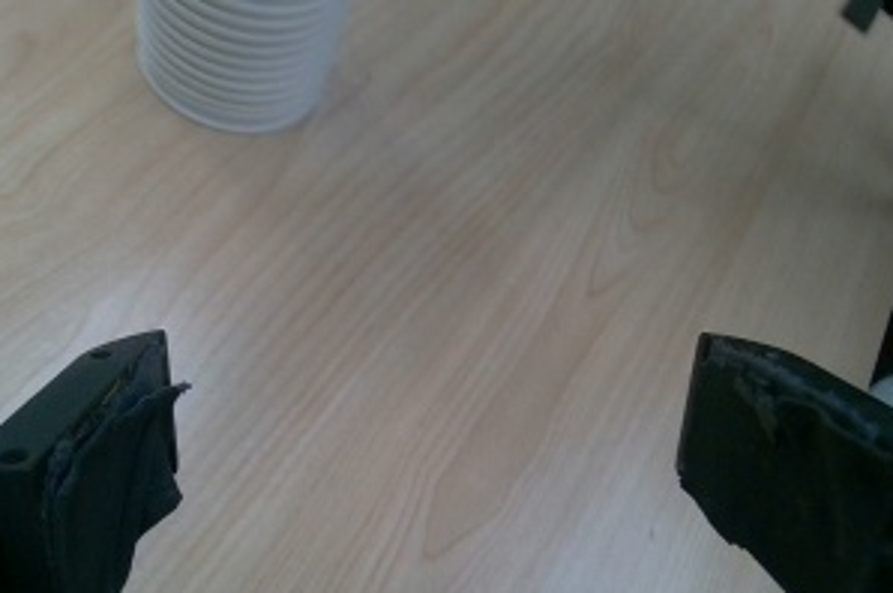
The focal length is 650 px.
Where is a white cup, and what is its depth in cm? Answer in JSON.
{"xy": [238, 55], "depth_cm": 21.1}
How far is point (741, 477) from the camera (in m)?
0.072
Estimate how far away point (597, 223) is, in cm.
27.9
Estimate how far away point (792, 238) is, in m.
0.313
